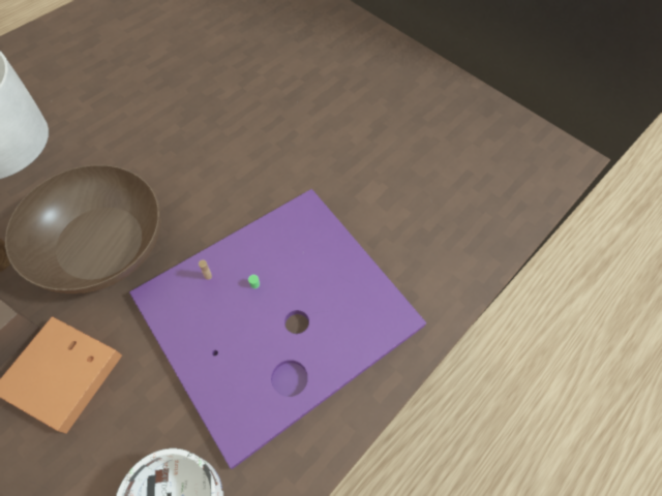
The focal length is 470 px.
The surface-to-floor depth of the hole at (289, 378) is 0.4 in.
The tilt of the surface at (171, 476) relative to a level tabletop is 0 degrees.
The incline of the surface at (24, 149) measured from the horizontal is 87 degrees.
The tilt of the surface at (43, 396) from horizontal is 0 degrees.
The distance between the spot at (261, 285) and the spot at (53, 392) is 8.0 in.
